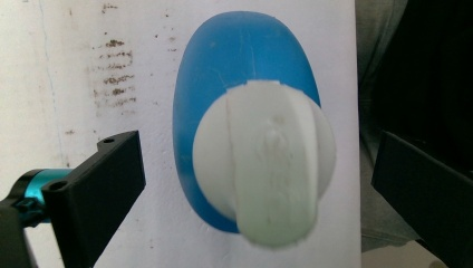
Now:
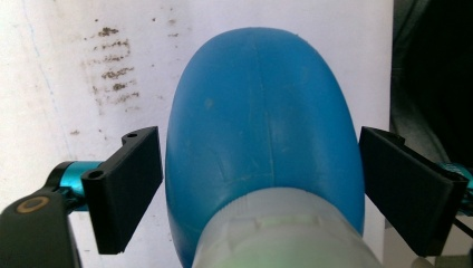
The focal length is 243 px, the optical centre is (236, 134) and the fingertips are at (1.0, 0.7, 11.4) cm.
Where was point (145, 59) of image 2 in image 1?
[145, 69]
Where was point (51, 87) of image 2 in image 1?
[54, 89]
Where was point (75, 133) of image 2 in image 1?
[70, 133]
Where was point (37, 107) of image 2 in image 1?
[37, 107]
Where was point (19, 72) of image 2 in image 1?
[26, 73]
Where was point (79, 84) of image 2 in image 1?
[81, 87]
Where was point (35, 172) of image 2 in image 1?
[21, 170]
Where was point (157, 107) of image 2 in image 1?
[152, 112]
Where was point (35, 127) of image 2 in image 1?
[31, 126]
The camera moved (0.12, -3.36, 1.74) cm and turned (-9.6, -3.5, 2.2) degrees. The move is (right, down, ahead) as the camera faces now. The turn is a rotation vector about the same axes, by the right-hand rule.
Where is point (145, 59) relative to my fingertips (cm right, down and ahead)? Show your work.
Same point in image 1: (145, 69)
Lens distortion: small
Without the rotation = (145, 69) rotated by (9.6, 3.5, -2.2) degrees = (153, 28)
Parallax in y = 28 - 59 = -31 px
Pixels from centre = 28 - 134 = -106 px
Depth = (focal length * move down - pixels from centre * move ahead) / parallax = (243 * (-3.36) - (-106) * 1.74) / (-31) = (-816.48 - (-184.44)) / (-31) = -632.04 / (-31) = 20.4 cm
Right of the camera = (x - centre x) * depth / focal length = (145 - 236) * 20.4 / 243 = -7.6 cm
Down from the camera = (y - centre y) * depth / focal length = (59 - 134) * 20.4 / 243 = -6.3 cm
Offset = (right, down, depth) - fingertips = (-7.6, -6.3, 20.4) - (1.0, 0.7, 11.4) = (-8.6, -7.0, 9.0) cm
If I closed now, would that point be between the fingertips? no
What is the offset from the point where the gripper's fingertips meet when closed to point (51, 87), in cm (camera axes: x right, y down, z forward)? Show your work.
Same point in image 1: (54, 89)
Lens distortion: small
Without the rotation = (54, 89) rotated by (9.6, 3.5, -2.2) degrees = (67, 55)
Parallax in y = 55 - 87 = -32 px
Pixels from centre = 55 - 134 = -79 px
Depth = (focal length * move down - pixels from centre * move ahead) / parallax = (243 * (-3.36) - (-79) * 1.74) / (-32) = (-816.48 - (-137.46)) / (-32) = -679.02 / (-32) = 21.2 cm
Right of the camera ≈ -16.3 cm
Down from the camera ≈ -4.1 cm
Offset = (right, down, depth) - fingertips = (-16.3, -4.1, 21.2) - (1.0, 0.7, 11.4) = (-17.3, -4.8, 9.8) cm
If I closed now, would that point be between the fingertips? no
